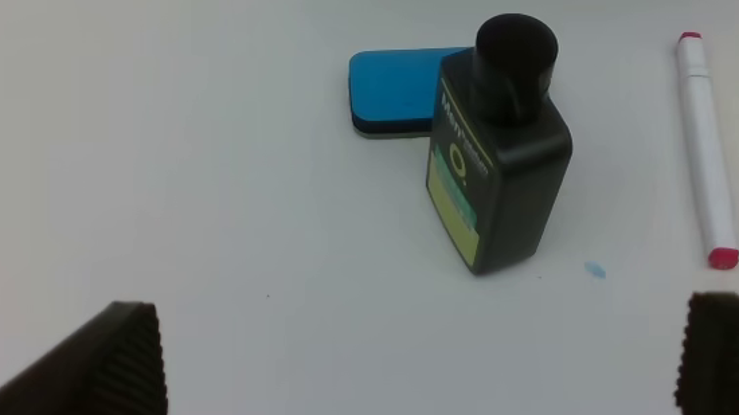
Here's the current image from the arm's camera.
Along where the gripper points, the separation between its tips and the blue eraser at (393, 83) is 318mm.
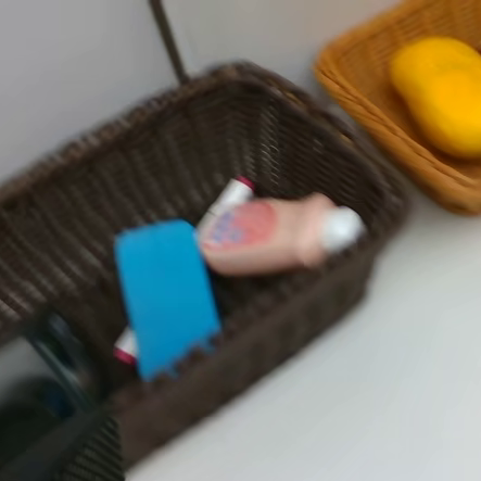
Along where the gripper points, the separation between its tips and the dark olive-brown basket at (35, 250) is 297mm.
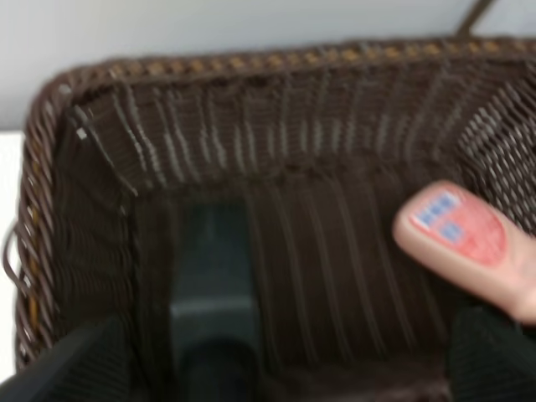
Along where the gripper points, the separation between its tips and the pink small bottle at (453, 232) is 158mm.
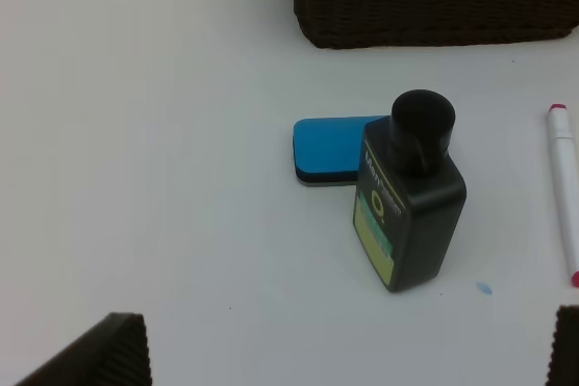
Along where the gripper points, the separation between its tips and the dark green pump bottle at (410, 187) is 194mm.
